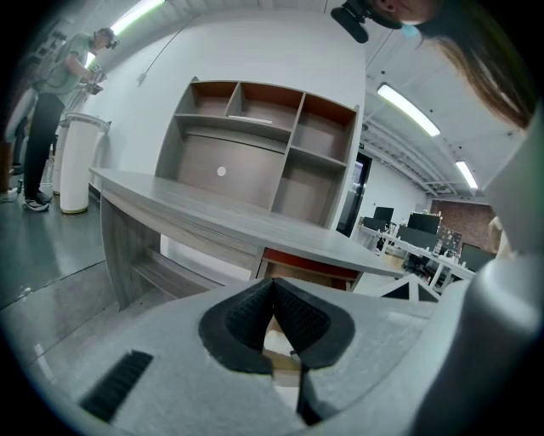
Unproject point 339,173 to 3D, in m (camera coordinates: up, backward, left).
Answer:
(0.188, -0.518, -0.299)

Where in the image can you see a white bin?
[72,166]

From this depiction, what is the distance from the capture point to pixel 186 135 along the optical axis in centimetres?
58.4

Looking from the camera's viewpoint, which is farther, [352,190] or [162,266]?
[352,190]

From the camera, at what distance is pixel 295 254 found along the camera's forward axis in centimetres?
18.0

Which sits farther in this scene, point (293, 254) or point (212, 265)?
point (212, 265)

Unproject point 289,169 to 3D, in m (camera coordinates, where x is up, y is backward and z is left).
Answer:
(0.220, -0.596, -0.083)

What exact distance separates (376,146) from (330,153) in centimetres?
361.9

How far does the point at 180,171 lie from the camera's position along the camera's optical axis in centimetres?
61.8

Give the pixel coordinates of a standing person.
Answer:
(46, 111)

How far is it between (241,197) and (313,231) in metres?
0.40

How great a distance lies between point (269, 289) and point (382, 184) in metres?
4.52

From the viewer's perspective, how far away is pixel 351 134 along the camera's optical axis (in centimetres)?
46.2

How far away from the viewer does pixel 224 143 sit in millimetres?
588

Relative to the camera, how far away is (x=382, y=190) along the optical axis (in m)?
3.08

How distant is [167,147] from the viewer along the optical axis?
506 mm

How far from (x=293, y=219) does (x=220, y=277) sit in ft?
1.73

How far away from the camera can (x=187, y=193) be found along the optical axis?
33.9cm

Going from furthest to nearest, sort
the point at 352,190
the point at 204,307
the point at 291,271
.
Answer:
the point at 352,190
the point at 291,271
the point at 204,307
